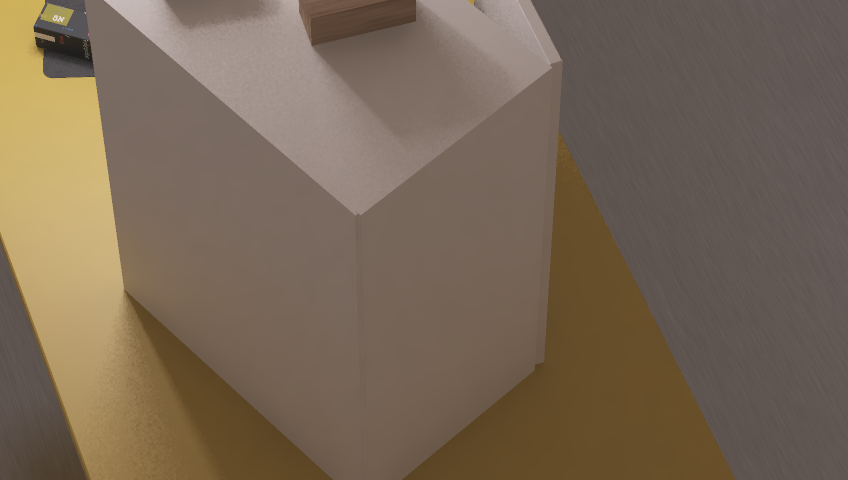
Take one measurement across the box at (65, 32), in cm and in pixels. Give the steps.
Physical size ≈ 5.4 cm
Edges: (60, 52), (71, 9)
Size in the image = √((71 - 60)² + (52 - 9)²) = 44 px
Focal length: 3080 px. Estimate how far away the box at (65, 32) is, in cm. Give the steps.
Depth = focal length · physical size / size in the image = 3080 · 5.4 / 44 = 378.0 cm
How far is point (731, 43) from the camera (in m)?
4.758
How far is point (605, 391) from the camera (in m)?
3.507
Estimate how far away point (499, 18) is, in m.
3.207
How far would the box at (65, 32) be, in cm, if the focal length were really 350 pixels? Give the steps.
Depth = focal length · physical size / size in the image = 350 · 5.4 / 44 = 43.0 cm
